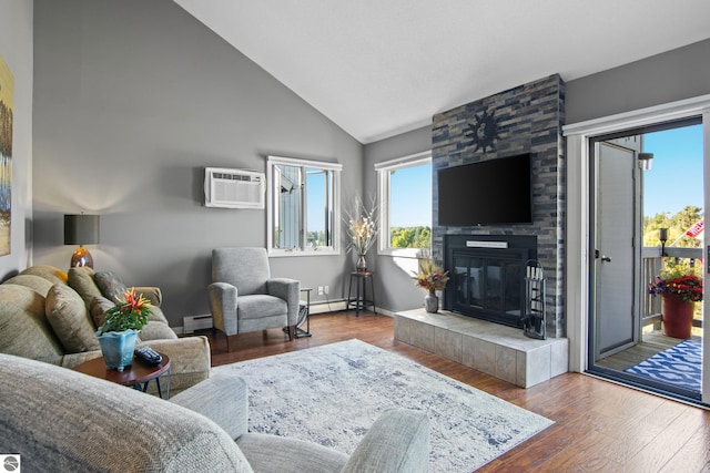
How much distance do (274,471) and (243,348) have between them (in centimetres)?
294

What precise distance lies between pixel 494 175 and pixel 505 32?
4.02 feet

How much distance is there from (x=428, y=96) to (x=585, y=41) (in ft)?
5.27

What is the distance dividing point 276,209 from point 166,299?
170cm

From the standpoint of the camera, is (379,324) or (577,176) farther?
(379,324)

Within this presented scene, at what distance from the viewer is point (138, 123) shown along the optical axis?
4.25m

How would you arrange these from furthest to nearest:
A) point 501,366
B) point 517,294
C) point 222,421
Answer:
point 517,294, point 501,366, point 222,421

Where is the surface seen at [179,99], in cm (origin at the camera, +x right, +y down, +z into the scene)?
(-198, -155, 447)

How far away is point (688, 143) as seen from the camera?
9.58 ft

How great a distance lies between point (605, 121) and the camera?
10.1 feet

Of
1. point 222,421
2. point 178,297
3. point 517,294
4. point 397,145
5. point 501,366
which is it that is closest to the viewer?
point 222,421

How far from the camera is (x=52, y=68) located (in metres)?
3.84

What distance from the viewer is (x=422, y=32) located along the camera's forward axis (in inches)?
139

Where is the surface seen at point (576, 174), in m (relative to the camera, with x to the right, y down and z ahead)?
(1.86, -0.52, 3.32)

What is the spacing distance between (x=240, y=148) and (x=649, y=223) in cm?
428

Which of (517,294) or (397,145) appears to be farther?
(397,145)

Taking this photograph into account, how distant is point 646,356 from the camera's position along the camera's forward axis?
11.4 ft

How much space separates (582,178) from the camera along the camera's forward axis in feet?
10.9

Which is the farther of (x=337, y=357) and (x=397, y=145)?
(x=397, y=145)

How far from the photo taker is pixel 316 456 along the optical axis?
1.28 meters

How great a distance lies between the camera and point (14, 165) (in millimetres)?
2834

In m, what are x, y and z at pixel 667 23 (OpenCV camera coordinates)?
(2.08, -1.42, 2.64)

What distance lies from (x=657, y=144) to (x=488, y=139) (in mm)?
1346
